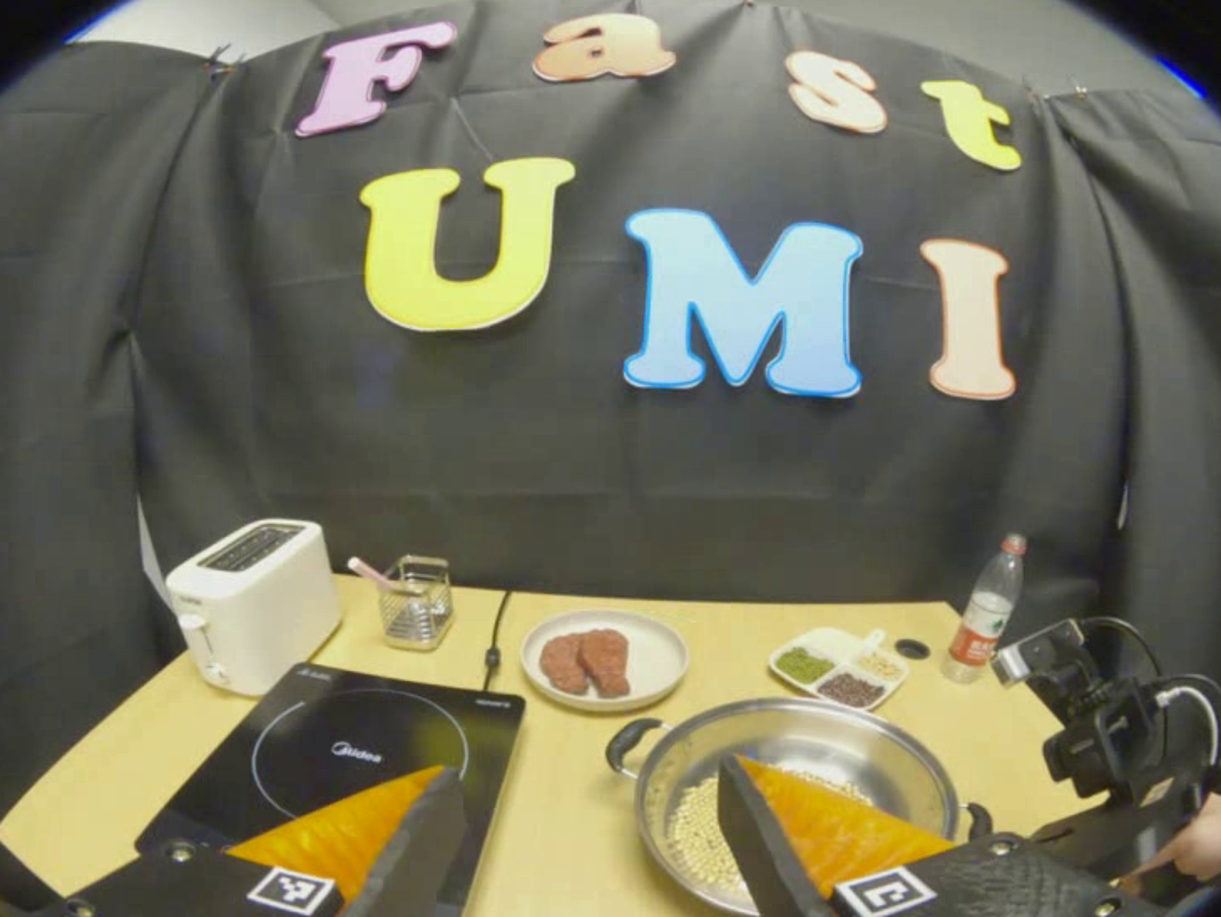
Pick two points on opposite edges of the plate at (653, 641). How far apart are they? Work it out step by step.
Actual span ≈ 22.4 cm
Edges: (522, 660), (688, 660)
Span in pixels = 688 − 522 = 166 px
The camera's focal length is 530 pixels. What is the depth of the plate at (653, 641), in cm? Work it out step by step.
Distance = focal length × actual span / span in pixels = 530 × 22.4 / 166 = 71.5 cm
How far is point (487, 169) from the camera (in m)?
0.69
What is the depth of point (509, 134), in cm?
67.2
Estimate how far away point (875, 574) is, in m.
0.90
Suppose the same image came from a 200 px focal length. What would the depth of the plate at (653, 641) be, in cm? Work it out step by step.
Distance = focal length × actual span / span in pixels = 200 × 22.4 / 166 = 27.0 cm
